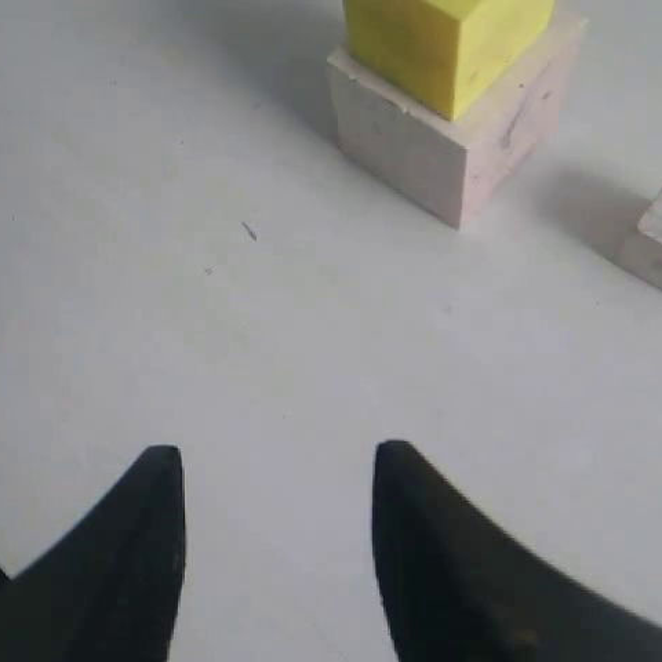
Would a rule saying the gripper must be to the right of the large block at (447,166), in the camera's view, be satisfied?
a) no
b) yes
a) no
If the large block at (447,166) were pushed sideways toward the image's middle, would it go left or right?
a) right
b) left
b) left
